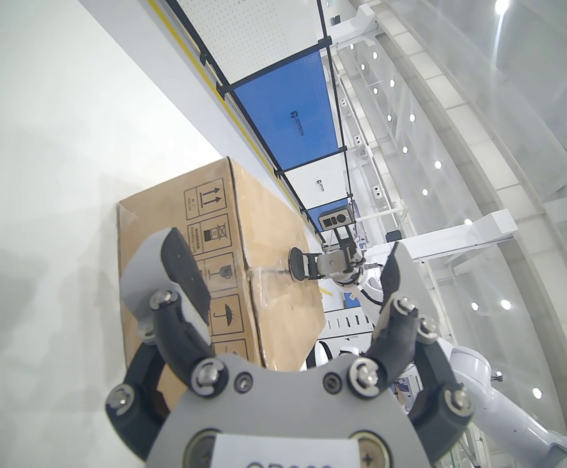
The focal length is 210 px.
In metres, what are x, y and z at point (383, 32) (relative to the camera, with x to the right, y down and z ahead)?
(2.972, -6.330, 6.188)

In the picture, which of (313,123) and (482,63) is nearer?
(313,123)

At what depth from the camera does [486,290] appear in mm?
5544

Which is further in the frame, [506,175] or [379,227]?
[379,227]

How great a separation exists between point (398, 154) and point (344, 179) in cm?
400.1

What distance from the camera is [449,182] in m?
5.74

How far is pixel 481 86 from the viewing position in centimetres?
463.0

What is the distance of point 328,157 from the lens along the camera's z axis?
3134 mm

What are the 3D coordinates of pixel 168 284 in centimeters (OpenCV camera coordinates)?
(-4.3, 1.8, 7.4)

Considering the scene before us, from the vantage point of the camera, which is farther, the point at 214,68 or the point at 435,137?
the point at 435,137

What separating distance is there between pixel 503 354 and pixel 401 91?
25.531 ft

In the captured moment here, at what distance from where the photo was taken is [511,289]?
15.900 feet

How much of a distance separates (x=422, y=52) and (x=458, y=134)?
279.3cm

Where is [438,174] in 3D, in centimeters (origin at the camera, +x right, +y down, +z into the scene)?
(425.5, -169.4, 584.3)

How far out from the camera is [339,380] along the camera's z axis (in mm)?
63

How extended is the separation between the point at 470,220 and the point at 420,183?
1687 mm

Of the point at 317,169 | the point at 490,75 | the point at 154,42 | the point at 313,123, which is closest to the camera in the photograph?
the point at 154,42

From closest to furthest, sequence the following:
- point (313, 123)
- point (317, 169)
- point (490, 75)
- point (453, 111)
point (313, 123)
point (317, 169)
point (490, 75)
point (453, 111)

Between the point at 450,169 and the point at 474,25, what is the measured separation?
3296mm

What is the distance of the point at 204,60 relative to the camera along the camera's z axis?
1877 millimetres

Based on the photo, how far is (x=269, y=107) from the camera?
7.724 feet

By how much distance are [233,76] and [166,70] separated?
2.666ft

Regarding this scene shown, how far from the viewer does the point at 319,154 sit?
10.070ft
